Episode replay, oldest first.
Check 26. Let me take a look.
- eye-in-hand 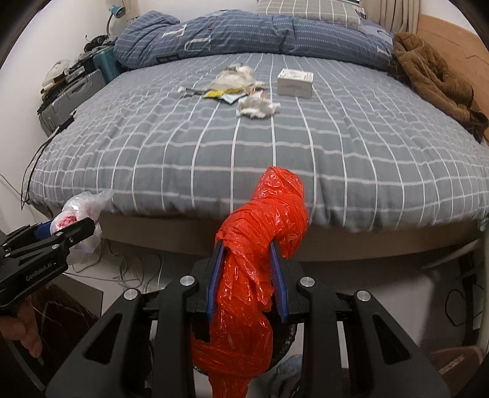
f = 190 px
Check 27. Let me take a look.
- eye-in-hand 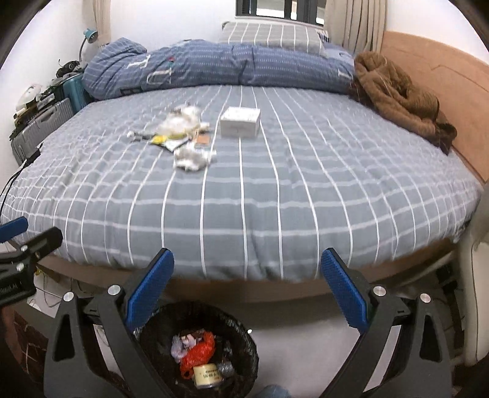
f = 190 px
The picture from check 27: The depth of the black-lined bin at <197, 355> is 35.7 cm.
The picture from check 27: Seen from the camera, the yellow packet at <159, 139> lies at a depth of 33.2 cm.
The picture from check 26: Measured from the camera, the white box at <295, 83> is 30.6 cm away.
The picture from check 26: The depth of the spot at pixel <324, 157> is 21.7 cm.
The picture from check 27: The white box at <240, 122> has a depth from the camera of 33.1 cm.
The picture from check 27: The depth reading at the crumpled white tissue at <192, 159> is 25.6 cm.
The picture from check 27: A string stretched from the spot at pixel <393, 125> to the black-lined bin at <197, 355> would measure 101.2 cm.
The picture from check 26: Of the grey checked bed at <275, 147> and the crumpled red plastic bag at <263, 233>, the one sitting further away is the grey checked bed.
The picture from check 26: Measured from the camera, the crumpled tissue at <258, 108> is 25.3 cm away.
